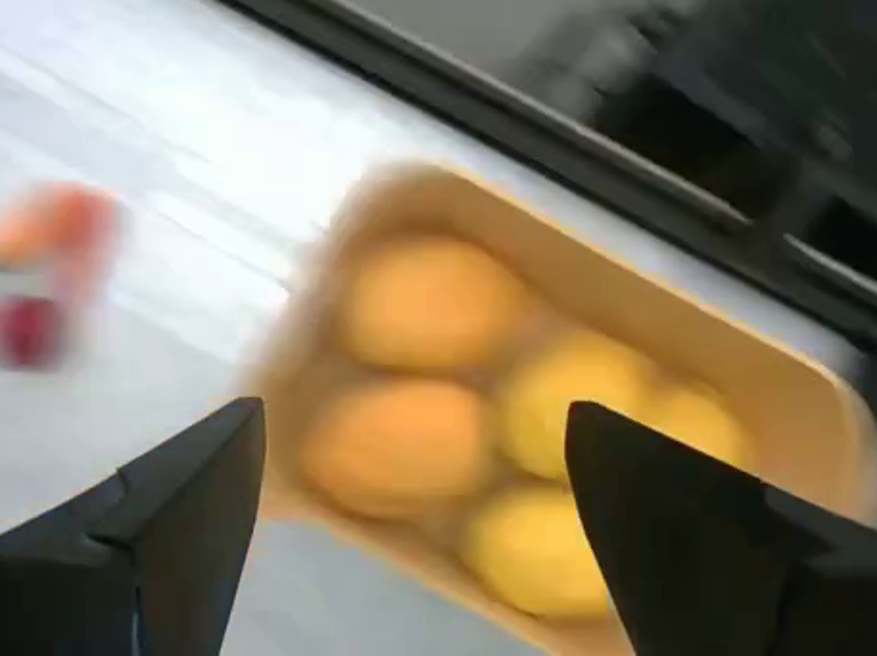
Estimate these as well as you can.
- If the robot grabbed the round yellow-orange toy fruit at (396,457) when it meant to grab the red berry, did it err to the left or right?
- right
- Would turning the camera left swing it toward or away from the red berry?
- toward
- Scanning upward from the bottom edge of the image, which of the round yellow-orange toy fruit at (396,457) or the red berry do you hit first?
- the round yellow-orange toy fruit
